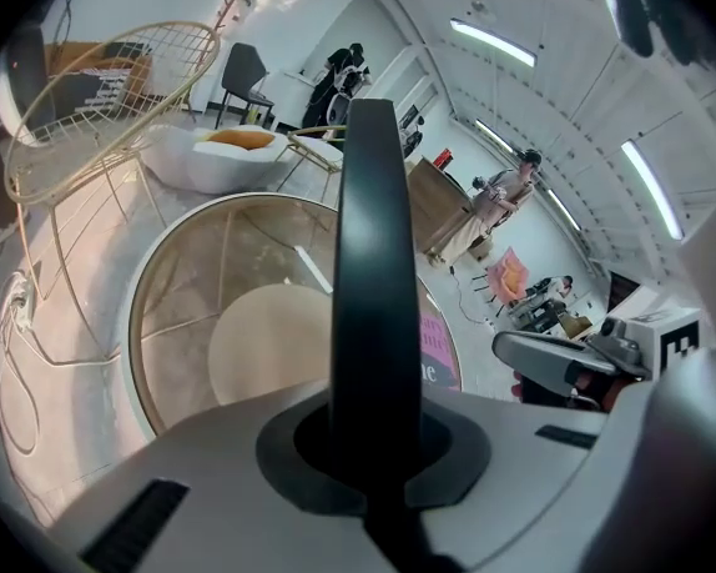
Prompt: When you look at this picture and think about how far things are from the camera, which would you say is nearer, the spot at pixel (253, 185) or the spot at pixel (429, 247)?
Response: the spot at pixel (253, 185)

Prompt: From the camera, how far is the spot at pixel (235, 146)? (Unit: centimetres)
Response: about 63.1 centimeters

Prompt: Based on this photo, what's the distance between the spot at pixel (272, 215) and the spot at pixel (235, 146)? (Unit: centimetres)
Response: about 62.0 centimeters

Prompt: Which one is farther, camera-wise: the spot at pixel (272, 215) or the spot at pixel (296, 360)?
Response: the spot at pixel (296, 360)

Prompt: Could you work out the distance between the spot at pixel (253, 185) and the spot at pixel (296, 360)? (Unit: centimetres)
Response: about 90.7 centimeters

